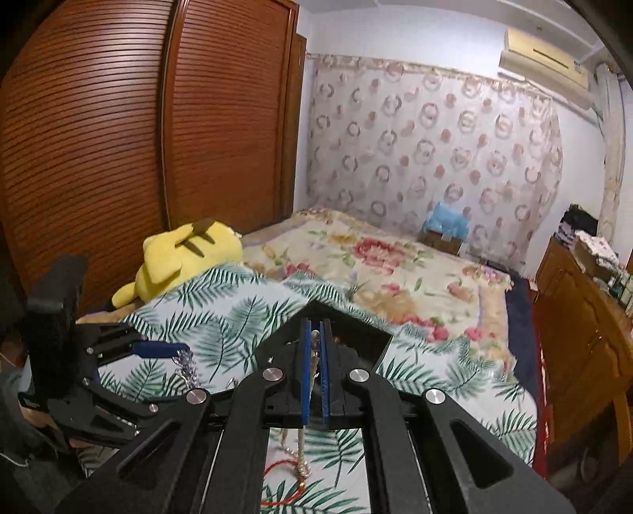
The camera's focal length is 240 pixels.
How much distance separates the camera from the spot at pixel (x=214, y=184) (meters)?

Approximately 0.984m.

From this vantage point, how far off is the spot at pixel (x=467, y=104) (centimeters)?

Approximately 129.9cm.

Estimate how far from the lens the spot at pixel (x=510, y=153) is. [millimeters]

Approximately 1277mm.

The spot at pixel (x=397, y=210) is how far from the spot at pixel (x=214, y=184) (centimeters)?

Approximately 156.1cm.

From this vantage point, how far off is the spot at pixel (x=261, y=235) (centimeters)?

Approximately 115.7cm.

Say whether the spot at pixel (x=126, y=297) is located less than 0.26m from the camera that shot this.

No.

